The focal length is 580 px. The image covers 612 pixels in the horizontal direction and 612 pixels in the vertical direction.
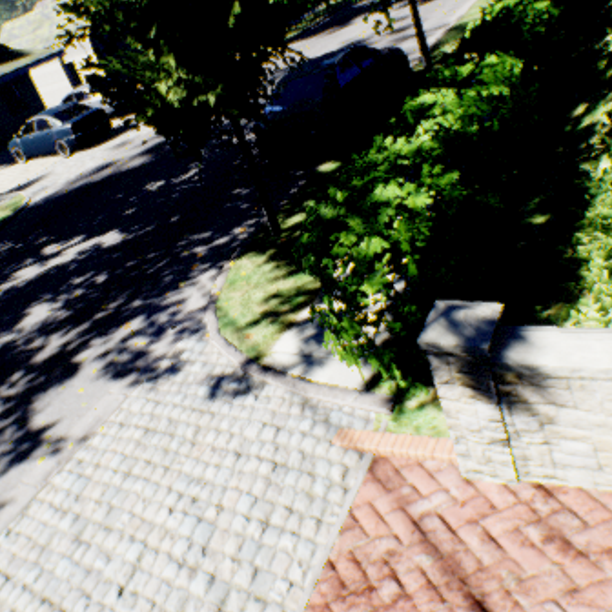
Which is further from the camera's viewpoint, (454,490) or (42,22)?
(42,22)

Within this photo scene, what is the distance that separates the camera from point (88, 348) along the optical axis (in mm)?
8219

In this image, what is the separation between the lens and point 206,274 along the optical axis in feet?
29.5

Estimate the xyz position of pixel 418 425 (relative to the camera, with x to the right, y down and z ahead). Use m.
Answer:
(0.93, 0.97, 5.42)

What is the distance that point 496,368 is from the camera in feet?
13.0

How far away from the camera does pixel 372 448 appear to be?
17.5 ft

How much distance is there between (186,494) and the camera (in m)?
5.52

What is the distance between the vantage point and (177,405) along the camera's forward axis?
6604 millimetres

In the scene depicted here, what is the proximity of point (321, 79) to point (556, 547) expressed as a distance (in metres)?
9.12

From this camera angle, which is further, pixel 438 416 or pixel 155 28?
pixel 155 28

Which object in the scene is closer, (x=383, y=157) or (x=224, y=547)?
(x=224, y=547)

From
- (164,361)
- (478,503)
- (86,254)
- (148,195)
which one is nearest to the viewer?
(478,503)

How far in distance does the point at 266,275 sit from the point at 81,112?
14.9 meters

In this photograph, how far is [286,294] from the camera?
767 centimetres

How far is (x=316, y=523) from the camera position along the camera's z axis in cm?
499

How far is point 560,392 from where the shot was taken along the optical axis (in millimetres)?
3900

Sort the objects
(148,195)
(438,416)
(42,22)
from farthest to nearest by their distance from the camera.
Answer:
(42,22), (148,195), (438,416)

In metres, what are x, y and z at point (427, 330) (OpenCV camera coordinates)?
(0.79, 0.12, 4.10)

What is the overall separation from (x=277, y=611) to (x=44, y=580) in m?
2.14

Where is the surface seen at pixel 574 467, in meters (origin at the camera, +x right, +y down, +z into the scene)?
(1.73, 1.00, 4.26)

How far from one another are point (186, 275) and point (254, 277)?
4.80 feet

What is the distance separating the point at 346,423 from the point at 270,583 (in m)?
1.54

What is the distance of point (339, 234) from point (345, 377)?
177 centimetres
